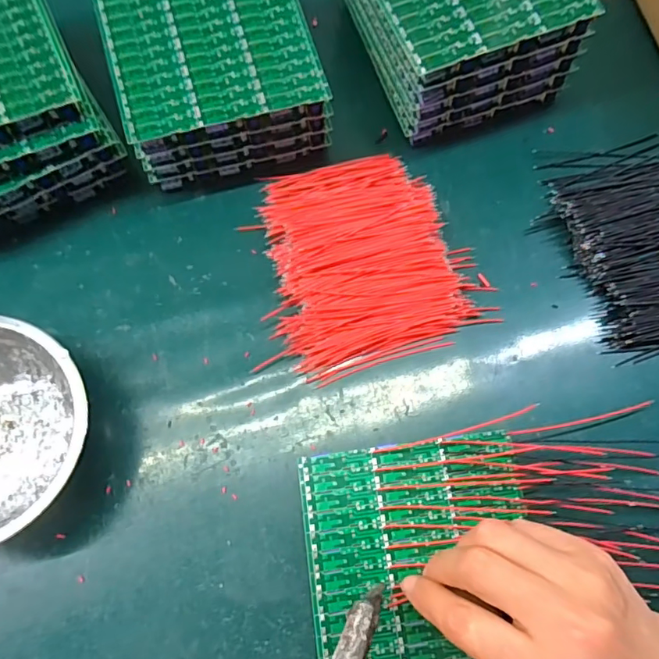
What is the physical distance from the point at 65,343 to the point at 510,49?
33.5 cm

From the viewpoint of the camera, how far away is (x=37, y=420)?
305mm

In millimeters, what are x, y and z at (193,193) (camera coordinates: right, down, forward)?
(-94, -91, 364)

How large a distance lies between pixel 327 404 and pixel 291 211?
0.430 ft

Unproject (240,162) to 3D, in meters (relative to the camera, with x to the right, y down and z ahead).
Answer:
(-0.060, -0.110, 0.360)

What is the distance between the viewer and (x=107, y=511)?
0.284 meters

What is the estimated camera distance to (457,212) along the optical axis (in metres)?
0.351

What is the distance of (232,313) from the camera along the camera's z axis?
0.330 m

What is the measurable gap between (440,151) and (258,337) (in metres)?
0.190

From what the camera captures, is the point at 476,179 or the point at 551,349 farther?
the point at 476,179

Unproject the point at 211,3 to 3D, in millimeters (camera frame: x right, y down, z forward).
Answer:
(-74, -204, 352)

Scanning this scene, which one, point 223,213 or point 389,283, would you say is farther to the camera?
point 223,213

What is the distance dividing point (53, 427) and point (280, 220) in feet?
0.634

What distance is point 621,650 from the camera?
17.1 cm

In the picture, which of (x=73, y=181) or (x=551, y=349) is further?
(x=73, y=181)

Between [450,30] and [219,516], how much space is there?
12.75 inches

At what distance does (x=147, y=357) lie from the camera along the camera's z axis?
320 millimetres

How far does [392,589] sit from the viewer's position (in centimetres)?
24.7

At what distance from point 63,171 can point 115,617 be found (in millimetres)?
272

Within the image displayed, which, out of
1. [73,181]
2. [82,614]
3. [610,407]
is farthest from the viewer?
[73,181]

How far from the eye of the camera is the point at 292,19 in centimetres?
34.8

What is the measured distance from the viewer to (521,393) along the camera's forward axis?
0.300 meters

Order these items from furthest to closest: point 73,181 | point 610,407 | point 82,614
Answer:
point 73,181 → point 610,407 → point 82,614
